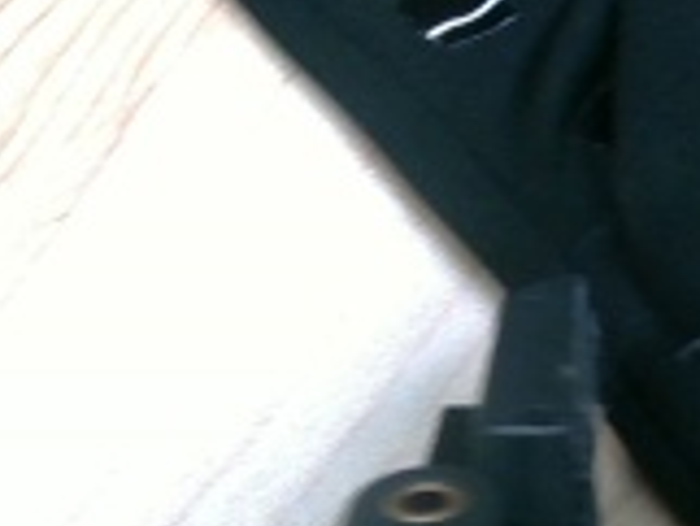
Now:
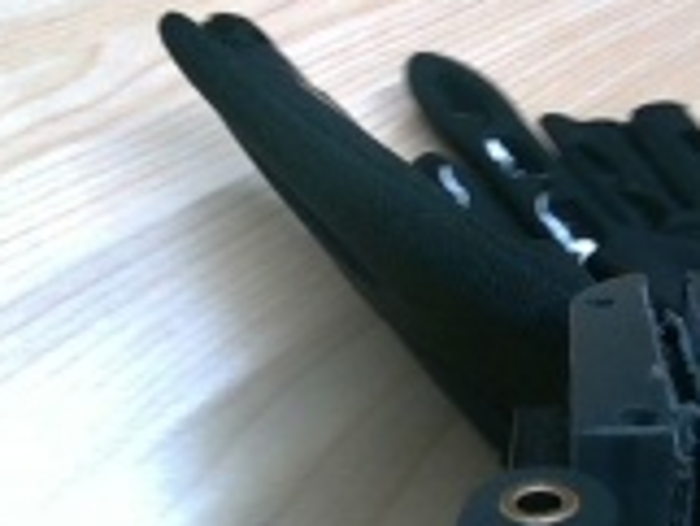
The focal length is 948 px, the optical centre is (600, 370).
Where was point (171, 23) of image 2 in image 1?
out of view
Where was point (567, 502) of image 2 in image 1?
on the gripper
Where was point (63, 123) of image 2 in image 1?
out of view
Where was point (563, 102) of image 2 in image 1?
out of view
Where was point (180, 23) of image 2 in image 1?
out of view
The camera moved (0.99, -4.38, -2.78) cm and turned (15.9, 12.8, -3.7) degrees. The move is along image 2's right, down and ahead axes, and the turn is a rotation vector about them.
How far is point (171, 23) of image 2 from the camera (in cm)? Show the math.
Same point in image 1: out of view, so can't triangulate
Depth by eye ≈ 19.5 cm
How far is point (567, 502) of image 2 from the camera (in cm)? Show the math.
Same point in image 1: it moves with the camera, so can't triangulate
Depth by eye ≈ 7.8 cm
